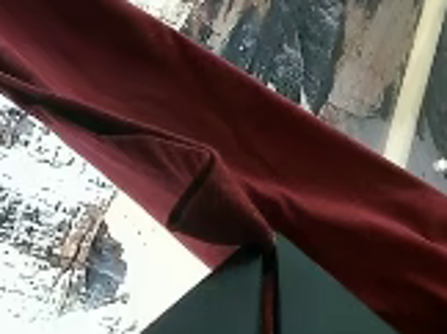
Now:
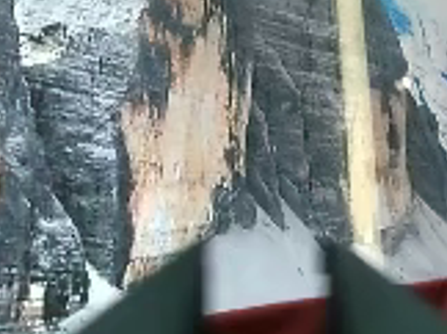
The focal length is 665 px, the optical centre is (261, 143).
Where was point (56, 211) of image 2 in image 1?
[295, 44]
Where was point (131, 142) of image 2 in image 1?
[348, 23]
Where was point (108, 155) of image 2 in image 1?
[333, 25]
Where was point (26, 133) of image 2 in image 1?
out of view
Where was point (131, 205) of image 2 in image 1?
[336, 66]
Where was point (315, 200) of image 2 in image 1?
[446, 131]
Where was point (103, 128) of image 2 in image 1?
[335, 5]
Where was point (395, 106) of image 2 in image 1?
out of view
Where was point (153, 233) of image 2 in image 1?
[344, 92]
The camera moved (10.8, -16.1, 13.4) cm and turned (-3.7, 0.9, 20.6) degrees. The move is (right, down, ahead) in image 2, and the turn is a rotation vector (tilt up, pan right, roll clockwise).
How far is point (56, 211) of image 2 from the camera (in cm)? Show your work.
Same point in image 1: (295, 44)
Lens distortion: small
Without the rotation = (295, 44) rotated by (3.7, -0.9, -20.6) degrees = (240, -3)
Disparity in y = -3 - 211 = -214 px
Pixels from centre = -3 - 143 = -146 px
Depth = (focal length * move down - pixels from centre * move ahead) / disparity = (665 * (-16.1) - (-146) * 13.4) / (-214) = (-10706.5 - (-1956.4)) / (-214) = -8750.1 / (-214) = 40.9 cm
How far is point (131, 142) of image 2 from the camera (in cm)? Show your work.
Same point in image 1: (348, 23)
Lens distortion: small
Without the rotation = (348, 23) rotated by (3.7, -0.9, -20.6) degrees = (283, -42)
Disparity in y = -42 - 142 = -184 px
Pixels from centre = -42 - 143 = -185 px
Depth = (focal length * move down - pixels from centre * move ahead) / disparity = (665 * (-16.1) - (-185) * 13.4) / (-184) = (-10706.5 - (-2479)) / (-184) = -8227.5 / (-184) = 44.7 cm
